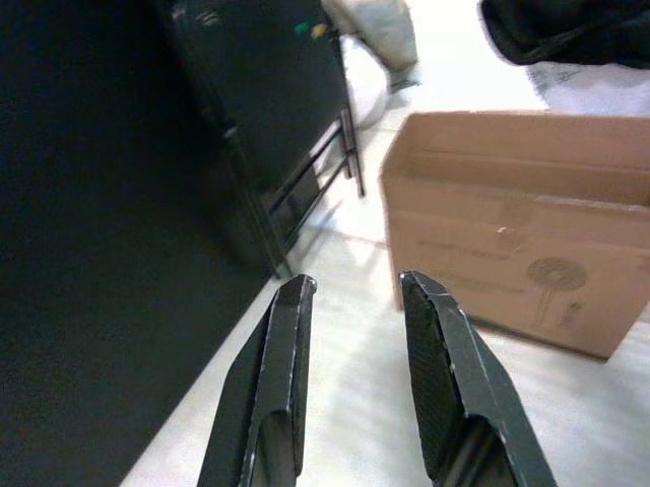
Query: Find the depth of the spot at column 580, row 271. (Unit: mm) Don't use digits.
Result: Six hundred sixty-four millimetres.
Query: Is it the spot at column 420, row 277 or the spot at column 512, row 284 that's farther from the camera?
Result: The spot at column 512, row 284.
Query: Of the spot at column 220, row 132 and the spot at column 322, row 21, which has the smaller depth?
Result: The spot at column 220, row 132.
Query: Estimate the true distance between the spot at column 580, row 271 and the spot at column 340, row 95. (Unit: mm) Don't use digits.
Result: Six hundred twenty-eight millimetres.
